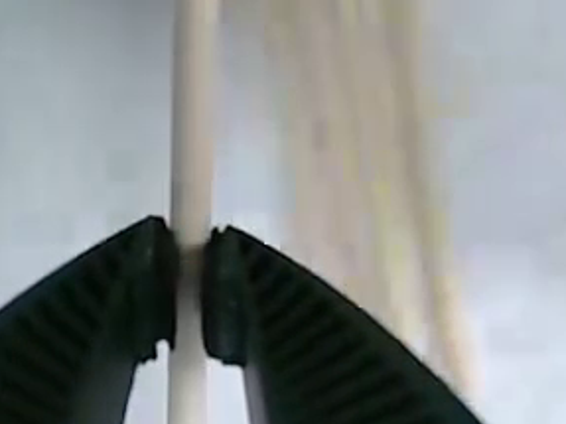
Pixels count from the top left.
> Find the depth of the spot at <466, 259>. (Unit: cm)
20.8 cm
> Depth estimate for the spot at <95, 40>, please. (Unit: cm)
18.5 cm
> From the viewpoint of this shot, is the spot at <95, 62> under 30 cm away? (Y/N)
Y
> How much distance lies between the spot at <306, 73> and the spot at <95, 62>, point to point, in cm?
4.7 cm
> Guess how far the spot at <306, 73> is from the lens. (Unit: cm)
19.7 cm
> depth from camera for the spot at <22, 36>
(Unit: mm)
181 mm
